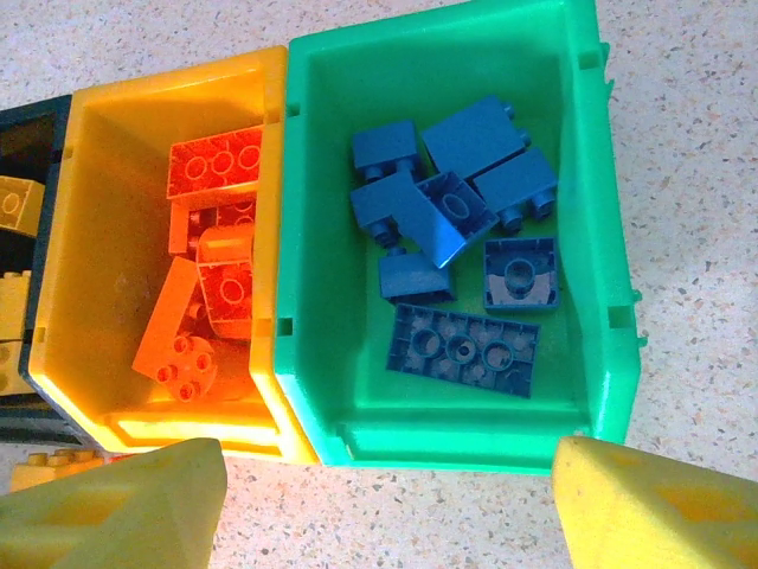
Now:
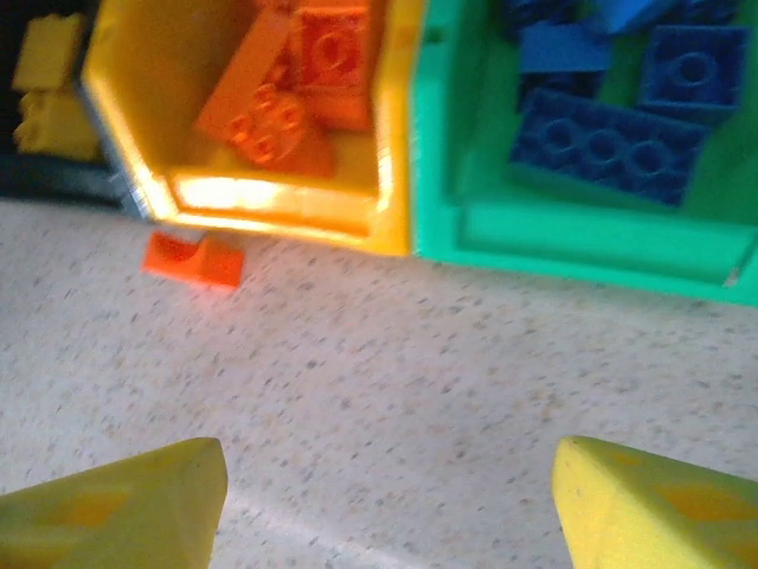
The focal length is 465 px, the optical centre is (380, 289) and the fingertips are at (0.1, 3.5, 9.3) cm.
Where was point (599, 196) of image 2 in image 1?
[463, 393]
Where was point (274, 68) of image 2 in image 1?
[189, 310]
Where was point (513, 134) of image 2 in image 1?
[388, 343]
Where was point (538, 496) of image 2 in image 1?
out of view
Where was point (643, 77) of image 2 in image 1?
[483, 283]
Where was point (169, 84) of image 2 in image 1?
[104, 344]
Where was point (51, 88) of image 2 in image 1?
[15, 339]
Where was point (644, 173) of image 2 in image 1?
[497, 367]
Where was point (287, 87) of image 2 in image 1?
[203, 321]
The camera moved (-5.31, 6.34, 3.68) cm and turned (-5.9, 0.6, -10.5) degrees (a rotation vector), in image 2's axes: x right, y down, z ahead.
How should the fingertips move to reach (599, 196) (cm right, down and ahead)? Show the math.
Match in image 1: (463, 393)
Lens distortion: small
With the camera's turn undone = (463, 393) rotated by (5.9, -0.6, 10.5) degrees = (441, 356)
Disparity in y = 356 - 196 = 160 px
Pixels from centre = 356 - 289 = 67 px
Depth = (focal length * move down - pixels from centre * move ahead) / disparity = (465 * 6.34 - 67 * 3.68) / 160 = (2948.1 - 246.56) / 160 = 2701.54 / 160 = 16.9 cm
Right of the camera = (x - centre x) * depth / focal length = (599 - 380) * 16.9 / 465 = 8.0 cm
Down from the camera = (y - centre y) * depth / focal length = (196 - 289) * 16.9 / 465 = -3.4 cm
From the fingertips = (right, down, depth) - fingertips = (8.0, -3.4, 16.9) - (0.1, 3.5, 9.3) = (7.9, -6.9, 7.6) cm
Between the fingers? no
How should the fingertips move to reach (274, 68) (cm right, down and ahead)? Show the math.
Match in image 1: (189, 310)
Lens distortion: small
With the camera's turn undone = (189, 310) rotated by (5.9, -0.6, 10.5) degrees = (186, 226)
Disparity in y = 226 - 68 = 158 px
Pixels from centre = 226 - 289 = -63 px
Depth = (focal length * move down - pixels from centre * move ahead) / disparity = (465 * 6.34 - (-63) * 3.68) / 158 = (2948.1 - (-231.84)) / 158 = 3179.94 / 158 = 20.1 cm
Right of the camera = (x - centre x) * depth / focal length = (274 - 380) * 20.1 / 465 = -4.6 cm
Down from the camera = (y - centre y) * depth / focal length = (68 - 289) * 20.1 / 465 = -9.6 cm
From the fingertips = (right, down, depth) - fingertips = (-4.6, -9.6, 20.1) - (0.1, 3.5, 9.3) = (-4.7, -13.1, 10.8) cm
Between the fingers? no
